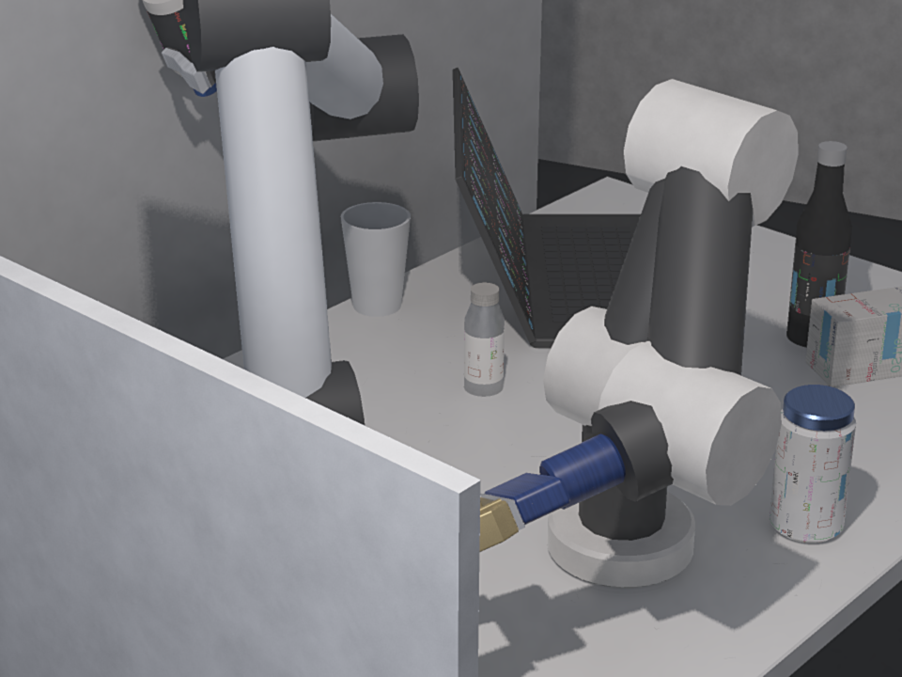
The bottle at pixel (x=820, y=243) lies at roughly 2.04 m from the camera.
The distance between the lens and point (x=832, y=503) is 1.73 m.
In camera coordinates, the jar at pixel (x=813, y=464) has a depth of 1.71 m.
